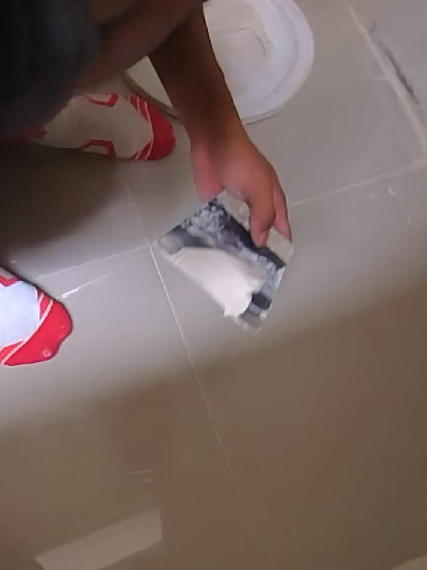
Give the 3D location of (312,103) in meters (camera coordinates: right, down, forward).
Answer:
(0.179, -0.328, 0.822)

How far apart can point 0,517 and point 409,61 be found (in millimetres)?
868

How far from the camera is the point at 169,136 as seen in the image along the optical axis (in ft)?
2.05

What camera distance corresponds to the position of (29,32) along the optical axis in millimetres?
308

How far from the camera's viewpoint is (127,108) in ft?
1.97

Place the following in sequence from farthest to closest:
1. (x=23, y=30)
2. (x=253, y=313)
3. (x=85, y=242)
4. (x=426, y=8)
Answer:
(x=426, y=8)
(x=85, y=242)
(x=253, y=313)
(x=23, y=30)

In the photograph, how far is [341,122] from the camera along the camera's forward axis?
2.553 ft

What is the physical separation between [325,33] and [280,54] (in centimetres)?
17.6

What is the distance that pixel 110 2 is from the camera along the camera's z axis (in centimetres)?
30.3

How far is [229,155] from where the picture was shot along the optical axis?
386mm

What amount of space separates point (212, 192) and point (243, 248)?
2.34 inches

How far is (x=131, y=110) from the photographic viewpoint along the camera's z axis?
0.60 m

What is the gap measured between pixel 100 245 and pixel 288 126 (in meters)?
0.47

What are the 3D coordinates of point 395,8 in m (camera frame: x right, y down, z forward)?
(0.279, -0.424, 0.699)

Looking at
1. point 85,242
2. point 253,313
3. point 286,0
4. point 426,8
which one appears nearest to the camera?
point 253,313

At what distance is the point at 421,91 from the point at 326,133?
168 mm

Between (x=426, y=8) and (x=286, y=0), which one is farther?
(x=286, y=0)

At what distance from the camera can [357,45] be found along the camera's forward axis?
75.6cm

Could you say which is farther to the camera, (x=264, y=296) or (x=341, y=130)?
(x=341, y=130)

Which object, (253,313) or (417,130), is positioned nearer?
(253,313)

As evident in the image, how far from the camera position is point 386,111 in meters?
0.71

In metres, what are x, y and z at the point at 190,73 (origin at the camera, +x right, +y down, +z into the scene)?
(-0.022, -0.199, 0.430)

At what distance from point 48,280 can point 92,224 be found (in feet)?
0.29
